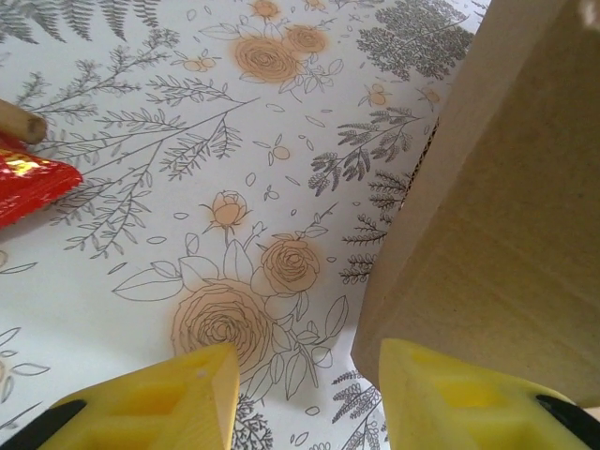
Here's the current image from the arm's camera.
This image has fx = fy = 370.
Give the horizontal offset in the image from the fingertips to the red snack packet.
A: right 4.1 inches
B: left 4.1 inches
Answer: B
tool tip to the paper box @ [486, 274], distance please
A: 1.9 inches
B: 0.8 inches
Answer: A
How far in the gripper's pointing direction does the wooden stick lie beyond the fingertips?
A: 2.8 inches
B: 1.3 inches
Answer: A
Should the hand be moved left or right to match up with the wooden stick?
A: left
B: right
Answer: A
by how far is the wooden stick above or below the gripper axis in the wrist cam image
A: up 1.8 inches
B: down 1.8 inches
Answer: A
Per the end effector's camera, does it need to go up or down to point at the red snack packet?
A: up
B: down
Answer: A
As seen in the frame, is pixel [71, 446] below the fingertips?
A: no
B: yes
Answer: B
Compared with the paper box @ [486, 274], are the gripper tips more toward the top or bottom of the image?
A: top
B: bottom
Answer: B
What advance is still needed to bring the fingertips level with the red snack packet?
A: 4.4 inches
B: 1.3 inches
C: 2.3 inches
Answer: C
